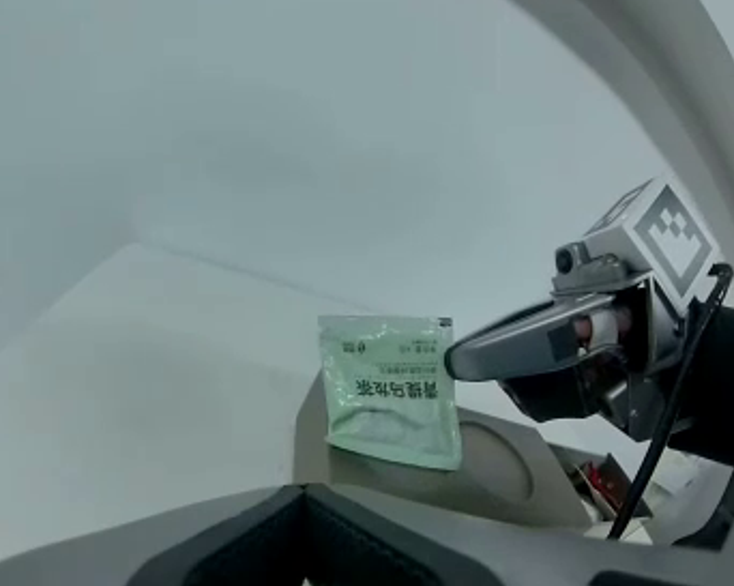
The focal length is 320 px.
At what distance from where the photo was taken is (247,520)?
0.228 ft

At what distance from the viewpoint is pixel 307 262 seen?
51.4 centimetres

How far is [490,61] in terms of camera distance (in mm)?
446

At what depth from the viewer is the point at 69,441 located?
0.14 metres

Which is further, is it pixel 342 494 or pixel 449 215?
pixel 449 215

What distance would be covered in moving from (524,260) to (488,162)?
0.20m

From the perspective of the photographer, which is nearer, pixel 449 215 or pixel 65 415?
pixel 65 415

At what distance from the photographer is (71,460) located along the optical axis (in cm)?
13.4

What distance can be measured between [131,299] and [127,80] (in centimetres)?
31.4

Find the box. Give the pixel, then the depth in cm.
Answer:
(524, 471), 24.5 cm

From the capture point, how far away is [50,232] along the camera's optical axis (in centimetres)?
37.4

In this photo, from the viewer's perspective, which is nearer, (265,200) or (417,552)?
(417,552)

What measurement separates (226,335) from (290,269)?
20.2 centimetres

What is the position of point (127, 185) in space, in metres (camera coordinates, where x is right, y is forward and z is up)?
(-0.344, 0.390, 0.170)

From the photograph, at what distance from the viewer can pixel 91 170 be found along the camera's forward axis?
14.33 inches

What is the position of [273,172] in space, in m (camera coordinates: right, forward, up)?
(-0.129, 0.443, 0.176)

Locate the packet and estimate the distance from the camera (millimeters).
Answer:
(393,391), 189 millimeters

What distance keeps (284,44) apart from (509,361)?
459 mm

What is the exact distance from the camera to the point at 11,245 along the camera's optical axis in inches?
14.00
